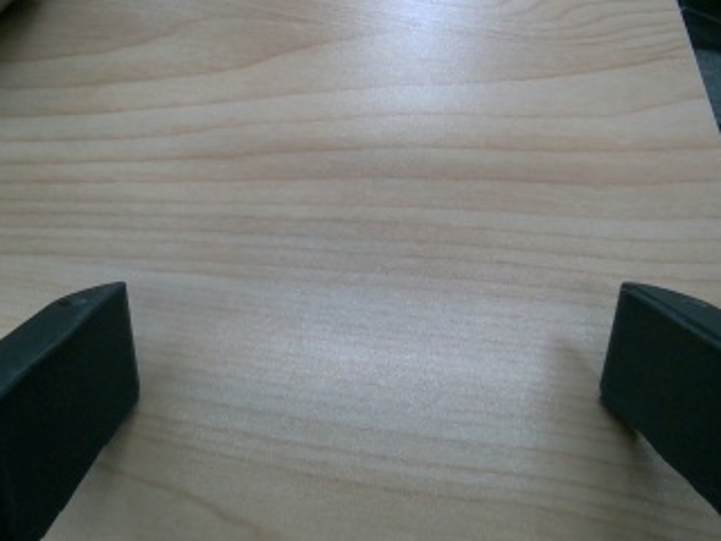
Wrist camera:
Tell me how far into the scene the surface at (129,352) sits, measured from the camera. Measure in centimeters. 8.1
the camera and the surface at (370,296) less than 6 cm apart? no
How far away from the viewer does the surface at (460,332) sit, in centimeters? 10.4
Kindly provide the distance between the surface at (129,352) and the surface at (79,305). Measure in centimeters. 1.3
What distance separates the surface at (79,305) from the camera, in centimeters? 7.2
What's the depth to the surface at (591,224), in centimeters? 11.9
